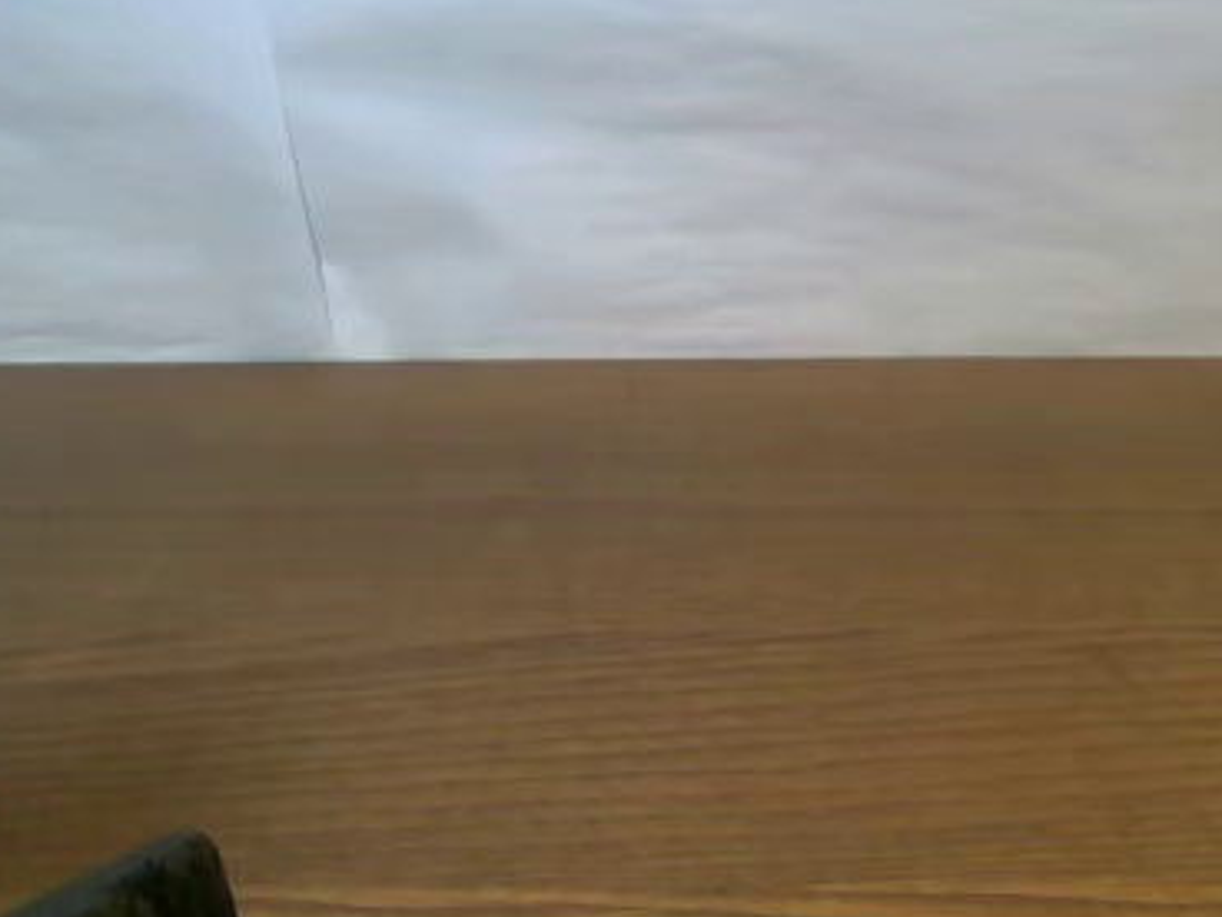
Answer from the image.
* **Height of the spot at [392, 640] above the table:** 0.0 centimeters.
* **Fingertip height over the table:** 17.1 centimeters.
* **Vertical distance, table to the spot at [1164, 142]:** 12.2 centimeters.
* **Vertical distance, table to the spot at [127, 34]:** 17.7 centimeters.
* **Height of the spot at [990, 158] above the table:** 11.4 centimeters.
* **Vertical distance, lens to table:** 25.0 centimeters.
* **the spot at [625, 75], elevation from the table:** 15.5 centimeters.
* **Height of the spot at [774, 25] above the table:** 17.8 centimeters.
